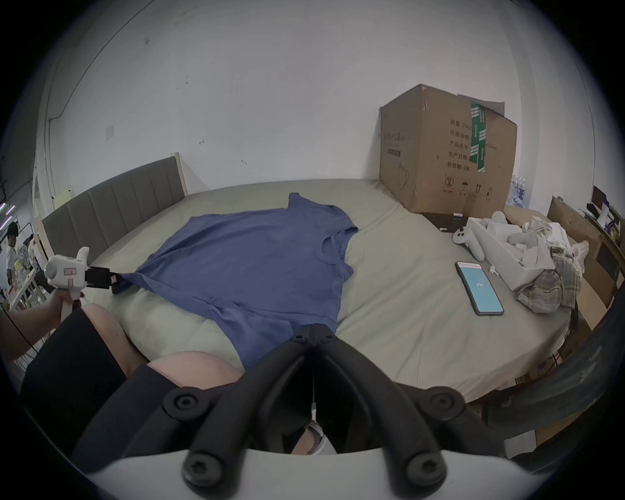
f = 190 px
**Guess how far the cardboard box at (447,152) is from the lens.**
~49.9 cm

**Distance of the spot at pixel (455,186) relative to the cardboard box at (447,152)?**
~13.9 cm

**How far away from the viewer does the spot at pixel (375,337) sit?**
~24.5 cm

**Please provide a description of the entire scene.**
A blue short-sleeved shirt is spread out on a bed covered with a pale green sheet, with a grey padded headboard to the left and a plain white wall behind. On the right side of the bed are a large cardboard box, a smartphone with its screen lit, and a white container filled with assorted items. A seated person's legs and a white handheld device with a black gripper are visible on the left, while the dark jaws of another gripper occupy the foreground.

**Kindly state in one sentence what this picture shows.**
The picture shows a wide-angle view from a gripper of a blue shirt laid out on a bed, with a second gripper at the shirt's left edge and a cardboard box, a smartphone and other items to the right.

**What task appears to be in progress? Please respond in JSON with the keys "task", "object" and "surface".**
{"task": "handling a garment, possibly to spread or fold it", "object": "blue short-sleeved shirt", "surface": "bed with a pale green sheet"}

